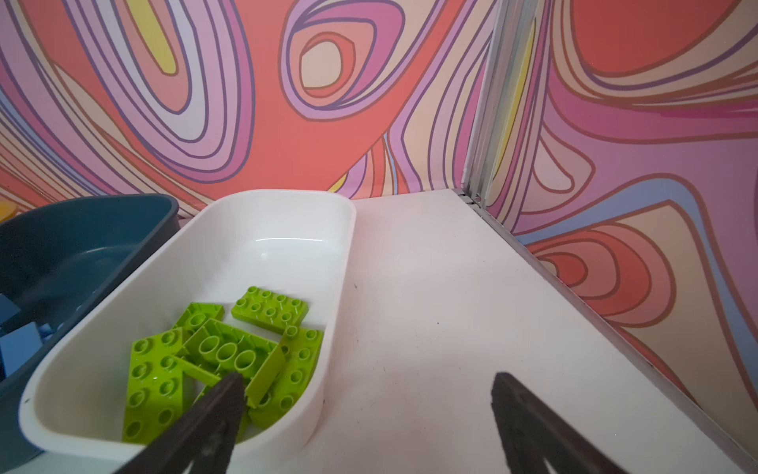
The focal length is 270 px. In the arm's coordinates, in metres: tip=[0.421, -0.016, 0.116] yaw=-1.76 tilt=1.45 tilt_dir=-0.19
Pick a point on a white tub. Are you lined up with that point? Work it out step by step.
White tub: at (287, 230)
Going straight down, the gripper lands: below the image
Offset right in the image ≈ -0.092 m
Offset up in the image ≈ 0.231 m
Image right, in the arm's axes = (cos(yaw), sin(yaw)) = (cos(-1.76), sin(-1.76)) = (-0.188, -0.982)
Image up, in the arm's axes = (-sin(yaw), cos(yaw)) = (0.982, -0.188)
Move = offset right * image right + offset up * image up = -0.092 * (-0.188, -0.982) + 0.231 * (0.982, -0.188) = (0.244, 0.047) m
Target = tip + move = (0.421, -0.016) + (0.244, 0.047) = (0.665, 0.031) m
Distance to move = sqrt(0.244^2 + 0.047^2) = 0.248 m
Lined up (within 0.02 m)? 0.248 >= 0.02, so no
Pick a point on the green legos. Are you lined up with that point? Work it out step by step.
Green legos: at (229, 352)
Going straight down, the gripper lands: below the image
Offset right in the image ≈ -0.089 m
Offset up in the image ≈ 0.058 m
Image right, in the arm's axes = (cos(yaw), sin(yaw)) = (cos(-1.76), sin(-1.76)) = (-0.188, -0.982)
Image up, in the arm's axes = (-sin(yaw), cos(yaw)) = (0.982, -0.188)
Move = offset right * image right + offset up * image up = -0.089 * (-0.188, -0.982) + 0.058 * (0.982, -0.188) = (0.074, 0.076) m
Target = tip + move = (0.421, -0.016) + (0.074, 0.076) = (0.495, 0.060) m
Distance to move = sqrt(0.074^2 + 0.076^2) = 0.106 m
Lined up (within 0.02 m)? 0.106 >= 0.02, so no
